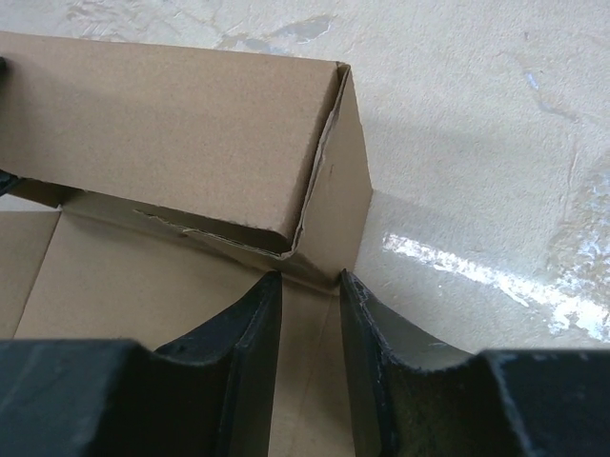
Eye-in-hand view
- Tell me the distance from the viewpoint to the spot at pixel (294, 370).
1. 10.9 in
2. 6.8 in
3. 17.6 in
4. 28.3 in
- 2. 6.8 in
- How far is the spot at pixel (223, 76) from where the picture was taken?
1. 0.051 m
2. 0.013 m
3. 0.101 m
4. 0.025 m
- 3. 0.101 m
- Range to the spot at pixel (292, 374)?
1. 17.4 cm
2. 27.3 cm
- 1. 17.4 cm
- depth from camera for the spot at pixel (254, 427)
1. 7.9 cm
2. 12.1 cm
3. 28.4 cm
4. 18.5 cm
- 1. 7.9 cm
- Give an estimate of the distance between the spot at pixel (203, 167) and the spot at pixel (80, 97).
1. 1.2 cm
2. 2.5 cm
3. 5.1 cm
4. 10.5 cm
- 3. 5.1 cm
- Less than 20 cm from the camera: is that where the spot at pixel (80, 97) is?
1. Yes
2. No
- 1. Yes
